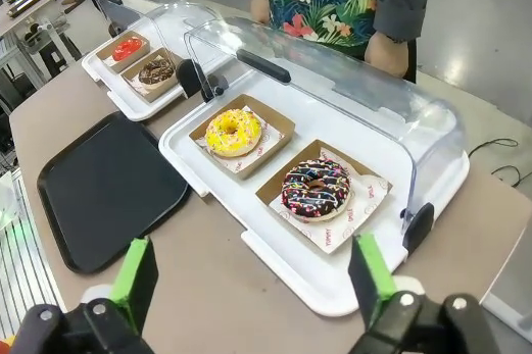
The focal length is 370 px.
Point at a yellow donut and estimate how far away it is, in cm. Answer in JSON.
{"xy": [234, 131], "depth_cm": 61.7}
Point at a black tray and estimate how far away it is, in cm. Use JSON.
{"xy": [109, 187], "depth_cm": 65.3}
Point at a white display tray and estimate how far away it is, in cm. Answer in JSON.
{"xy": [313, 273], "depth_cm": 42.9}
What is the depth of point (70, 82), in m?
1.002
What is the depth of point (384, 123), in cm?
33.2
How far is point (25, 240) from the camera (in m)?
0.789
